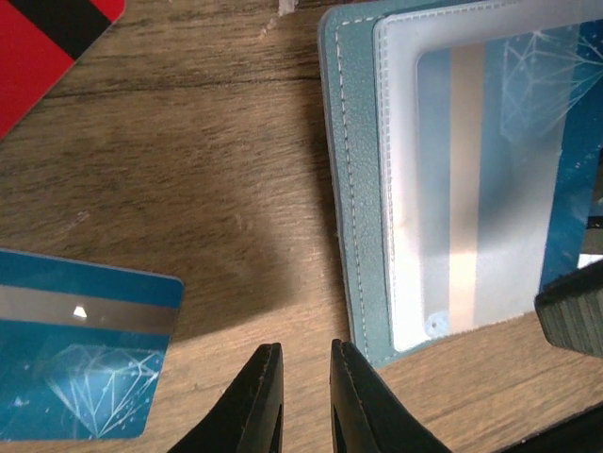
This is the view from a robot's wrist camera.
Estimate the distance between the camera and the spot at <41, 427>. Use meters. 0.099 m
Estimate the distance between the camera and the spot at <532, 125>. Use meters. 0.097 m
Estimate the distance between the camera and the spot at <258, 56>. Use meters. 0.086 m
Estimate the distance between the camera and the spot at <115, 395>. Use meters. 0.103 m
